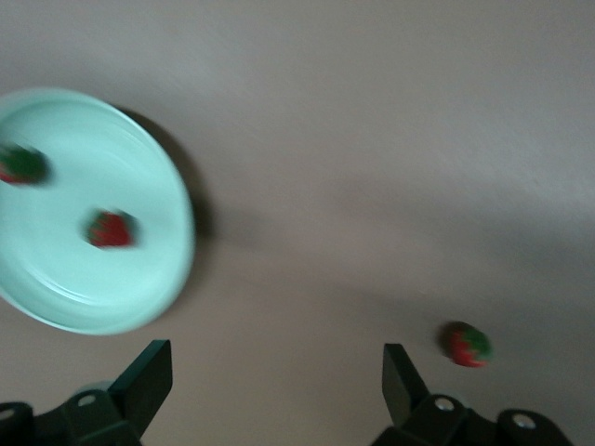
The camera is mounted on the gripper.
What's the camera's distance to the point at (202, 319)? 12.8 in
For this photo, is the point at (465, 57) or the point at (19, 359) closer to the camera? the point at (465, 57)
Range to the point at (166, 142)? 11.5 in
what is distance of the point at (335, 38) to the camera 10.4 in
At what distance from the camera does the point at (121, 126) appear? 10.9 in
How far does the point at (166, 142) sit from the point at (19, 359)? 10.6 in
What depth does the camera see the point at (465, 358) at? 11.4 in
